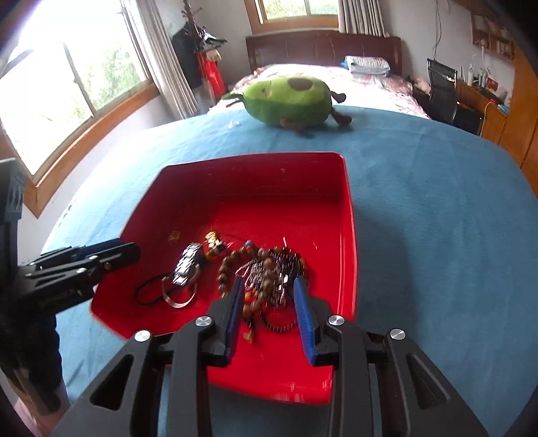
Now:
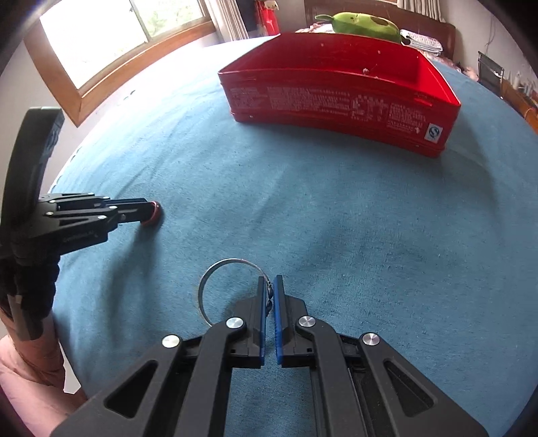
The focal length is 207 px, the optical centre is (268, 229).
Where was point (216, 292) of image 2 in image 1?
out of view
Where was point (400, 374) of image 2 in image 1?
on the gripper
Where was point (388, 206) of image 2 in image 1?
out of view
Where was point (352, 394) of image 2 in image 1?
on the gripper
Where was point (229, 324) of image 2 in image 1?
on the gripper
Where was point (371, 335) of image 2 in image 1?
on the gripper
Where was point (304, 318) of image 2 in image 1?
on the gripper
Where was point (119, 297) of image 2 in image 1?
out of view
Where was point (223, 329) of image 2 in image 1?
on the gripper
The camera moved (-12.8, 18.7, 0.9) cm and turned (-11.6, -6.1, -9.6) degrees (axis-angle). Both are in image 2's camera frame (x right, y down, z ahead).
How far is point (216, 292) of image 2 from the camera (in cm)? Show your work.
Match in image 1: out of view, so can't triangulate
Depth by eye ≈ 13.8 cm
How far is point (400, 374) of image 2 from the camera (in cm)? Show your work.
Match in image 1: it moves with the camera, so can't triangulate
Depth by eye ≈ 4.7 cm
